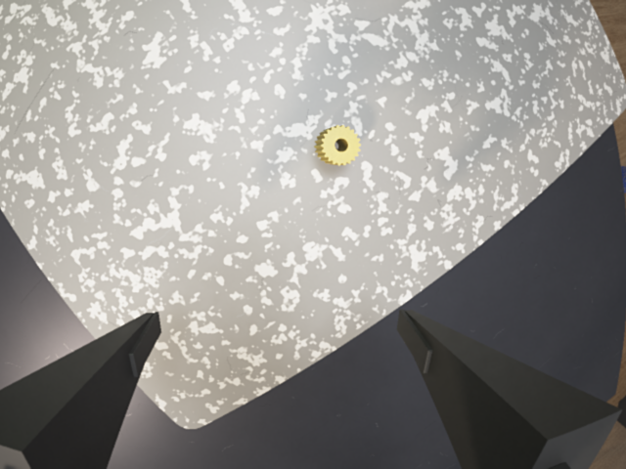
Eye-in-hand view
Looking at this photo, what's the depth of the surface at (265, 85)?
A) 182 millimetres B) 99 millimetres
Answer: A
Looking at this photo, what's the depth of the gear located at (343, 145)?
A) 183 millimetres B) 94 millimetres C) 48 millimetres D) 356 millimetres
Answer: A
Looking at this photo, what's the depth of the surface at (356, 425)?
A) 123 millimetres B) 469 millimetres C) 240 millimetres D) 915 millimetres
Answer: C
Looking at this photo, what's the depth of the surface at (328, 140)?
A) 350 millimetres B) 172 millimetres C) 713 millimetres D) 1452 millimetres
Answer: B
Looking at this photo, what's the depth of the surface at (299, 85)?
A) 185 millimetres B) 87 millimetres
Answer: A
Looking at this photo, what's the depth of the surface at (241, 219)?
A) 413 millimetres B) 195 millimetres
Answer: B
